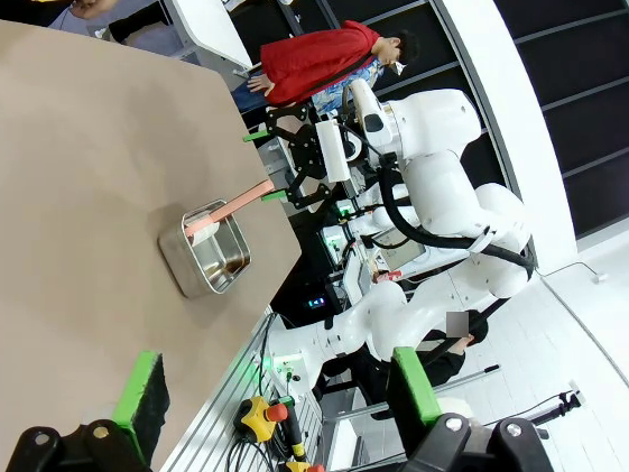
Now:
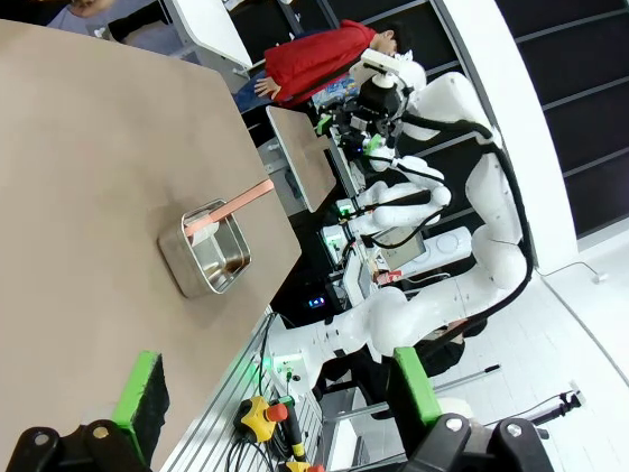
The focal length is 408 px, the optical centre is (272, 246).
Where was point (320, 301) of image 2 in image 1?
[319, 301]
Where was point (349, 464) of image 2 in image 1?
[349, 464]
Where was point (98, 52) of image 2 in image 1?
[98, 53]
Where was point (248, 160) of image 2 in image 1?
[248, 161]
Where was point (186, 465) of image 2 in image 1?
[186, 465]
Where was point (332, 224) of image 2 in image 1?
[332, 225]
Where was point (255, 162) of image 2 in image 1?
[255, 162]
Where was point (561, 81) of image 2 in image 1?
[561, 81]
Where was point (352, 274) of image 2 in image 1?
[352, 274]
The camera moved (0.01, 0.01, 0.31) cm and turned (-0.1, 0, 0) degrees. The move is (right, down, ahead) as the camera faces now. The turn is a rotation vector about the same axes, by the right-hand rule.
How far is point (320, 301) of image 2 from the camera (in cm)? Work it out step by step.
Same point in image 1: (319, 301)
Lens distortion: small
Without the rotation = (319, 301) rotated by (0.1, 0, 0) degrees = (319, 300)
Disparity in x = 319 - 320 = -1 px, too small to triangulate
Estimated depth ≈ 289.2 cm
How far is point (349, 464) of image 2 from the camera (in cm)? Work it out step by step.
Same point in image 1: (349, 464)
Lens distortion: too large to triangulate
Estimated depth ≈ 121.9 cm
